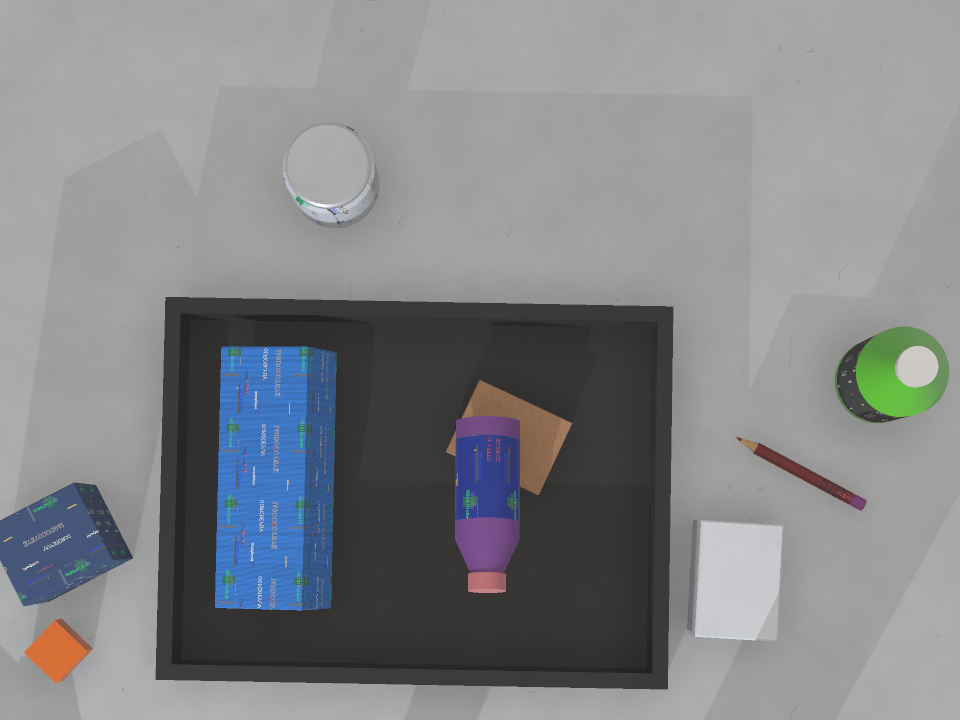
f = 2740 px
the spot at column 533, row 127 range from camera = 224 cm.
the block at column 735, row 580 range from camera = 213 cm.
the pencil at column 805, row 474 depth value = 221 cm.
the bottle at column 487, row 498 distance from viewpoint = 213 cm.
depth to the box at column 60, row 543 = 209 cm.
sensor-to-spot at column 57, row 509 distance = 210 cm.
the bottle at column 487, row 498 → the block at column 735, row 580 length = 20 cm.
